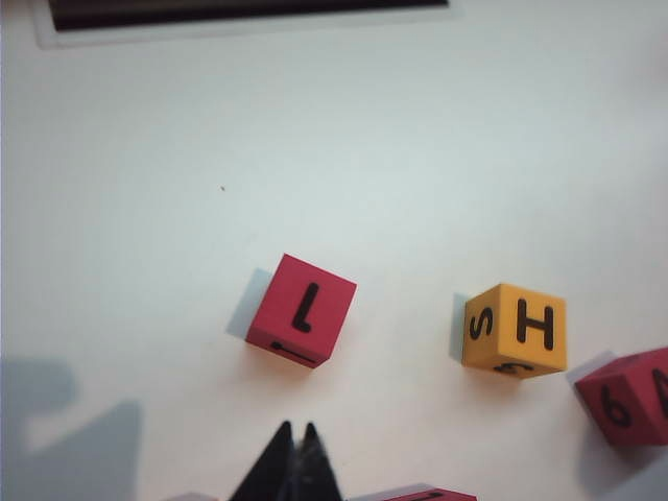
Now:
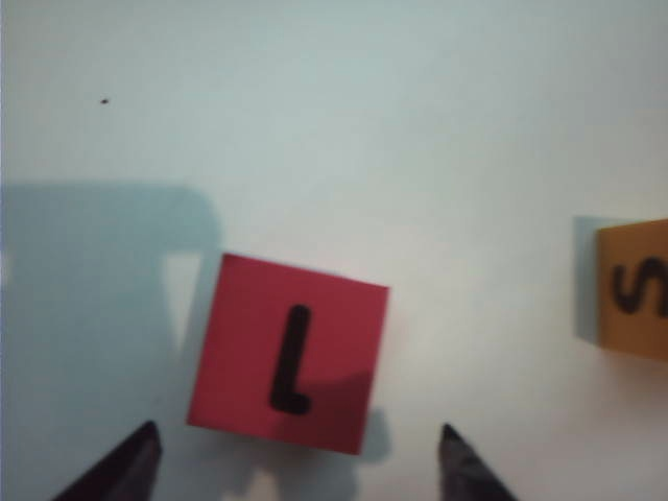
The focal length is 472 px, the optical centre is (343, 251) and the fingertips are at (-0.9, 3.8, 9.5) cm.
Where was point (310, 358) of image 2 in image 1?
[314, 308]
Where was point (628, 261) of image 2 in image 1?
[477, 312]
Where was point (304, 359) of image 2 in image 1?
[311, 308]
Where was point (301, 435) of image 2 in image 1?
[304, 343]
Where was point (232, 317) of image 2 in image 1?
[282, 282]
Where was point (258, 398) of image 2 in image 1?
[287, 321]
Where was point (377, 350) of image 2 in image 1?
[346, 312]
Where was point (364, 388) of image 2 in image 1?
[337, 329]
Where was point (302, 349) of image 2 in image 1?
[311, 303]
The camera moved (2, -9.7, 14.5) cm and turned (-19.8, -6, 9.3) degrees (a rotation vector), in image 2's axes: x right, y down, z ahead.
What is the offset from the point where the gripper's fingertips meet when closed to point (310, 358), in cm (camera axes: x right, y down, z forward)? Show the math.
Match in image 1: (314, 308)
Lens distortion: small
With the camera's turn undone = (314, 308) rotated by (19.8, 6, -9.3) degrees = (360, 143)
Parallax in y = 143 - 358 = -215 px
Pixels from centre = 143 - 251 = -108 px
Depth = (focal length * move down - pixels from centre * move ahead) / parallax = (472 * (-9.7) - (-108) * 14.5) / (-215) = (-4578.4 - (-1566)) / (-215) = -3012.4 / (-215) = 14.0 cm
Right of the camera = (x - centre x) * depth / focal length = (310 - 343) * 14.0 / 472 = -1.0 cm
Down from the camera = (y - centre y) * depth / focal length = (358 - 251) * 14.0 / 472 = 3.2 cm
Offset = (right, down, depth) - fingertips = (-1.0, 3.2, 14.0) - (-0.9, 3.8, 9.5) = (-0.1, -0.6, 4.5) cm
Between the fingers? no
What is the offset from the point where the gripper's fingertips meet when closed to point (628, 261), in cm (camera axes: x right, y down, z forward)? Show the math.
Match in image 1: (477, 312)
Lens distortion: small
With the camera's turn undone = (477, 312) rotated by (19.8, 6, -9.3) degrees = (531, 118)
Parallax in y = 118 - 261 = -143 px
Pixels from centre = 118 - 251 = -133 px
Depth = (focal length * move down - pixels from centre * move ahead) / parallax = (472 * (-9.7) - (-133) * 14.5) / (-143) = (-4578.4 - (-1928.5)) / (-143) = -2649.9 / (-143) = 18.5 cm
Right of the camera = (x - centre x) * depth / focal length = (628 - 343) * 18.5 / 472 = 11.2 cm
Down from the camera = (y - centre y) * depth / focal length = (261 - 251) * 18.5 / 472 = 0.4 cm
Offset = (right, down, depth) - fingertips = (11.2, 0.4, 18.5) - (-0.9, 3.8, 9.5) = (12.1, -3.4, 9.0) cm
Between the fingers? no
